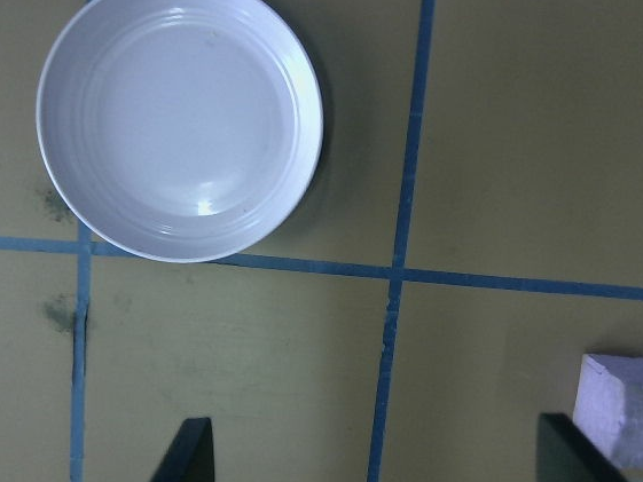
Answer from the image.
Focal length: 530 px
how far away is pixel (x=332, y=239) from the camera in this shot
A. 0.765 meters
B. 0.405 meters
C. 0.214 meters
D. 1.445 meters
B. 0.405 meters
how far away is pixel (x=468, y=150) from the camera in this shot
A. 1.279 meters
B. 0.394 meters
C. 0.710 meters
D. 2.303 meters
B. 0.394 meters
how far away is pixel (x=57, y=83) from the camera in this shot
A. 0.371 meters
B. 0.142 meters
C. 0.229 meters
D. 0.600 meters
A. 0.371 meters
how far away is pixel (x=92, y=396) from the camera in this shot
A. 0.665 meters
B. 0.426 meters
B. 0.426 meters
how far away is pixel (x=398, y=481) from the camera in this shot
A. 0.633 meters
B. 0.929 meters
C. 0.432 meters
C. 0.432 meters
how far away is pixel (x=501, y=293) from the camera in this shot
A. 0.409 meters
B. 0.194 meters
A. 0.409 meters
